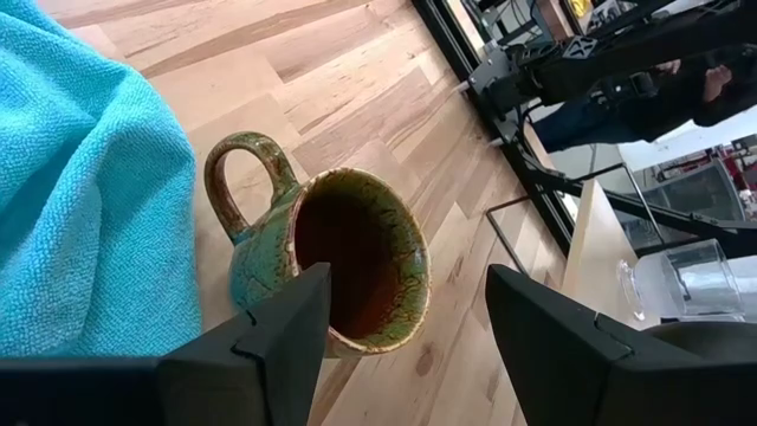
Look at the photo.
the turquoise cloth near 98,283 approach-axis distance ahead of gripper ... 3.1 inches.
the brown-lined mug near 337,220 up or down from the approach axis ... Down.
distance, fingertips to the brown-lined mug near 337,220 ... 6.1 inches.
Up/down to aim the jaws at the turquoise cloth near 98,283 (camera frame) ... Down.
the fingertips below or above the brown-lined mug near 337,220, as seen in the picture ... Below.
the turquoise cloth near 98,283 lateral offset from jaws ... Left 6.2 inches.
